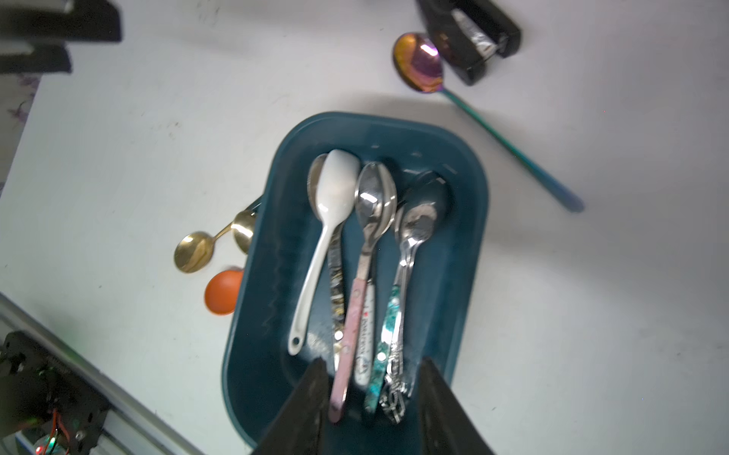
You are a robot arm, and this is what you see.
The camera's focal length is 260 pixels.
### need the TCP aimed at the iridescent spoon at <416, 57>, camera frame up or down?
Should be up.

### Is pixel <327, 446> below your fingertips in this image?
Yes.

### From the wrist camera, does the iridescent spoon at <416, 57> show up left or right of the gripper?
Confirmed: right.

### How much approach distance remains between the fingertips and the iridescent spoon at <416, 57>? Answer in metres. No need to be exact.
Approx. 0.22 m.

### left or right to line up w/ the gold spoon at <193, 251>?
Should be left.

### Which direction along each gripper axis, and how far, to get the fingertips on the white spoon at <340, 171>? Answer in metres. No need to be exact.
It's 0.02 m to the left, 0.03 m up and 0.16 m forward.

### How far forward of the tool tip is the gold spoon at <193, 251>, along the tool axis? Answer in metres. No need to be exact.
That'd be 0.18 m.

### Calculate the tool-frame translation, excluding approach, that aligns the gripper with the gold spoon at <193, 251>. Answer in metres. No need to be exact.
The in-plane displacement from the gripper axis to the gold spoon at <193, 251> amounts to 0.19 m to the left and 0.06 m down.

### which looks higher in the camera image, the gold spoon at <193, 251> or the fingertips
In the camera image, the gold spoon at <193, 251> appears higher than the fingertips.

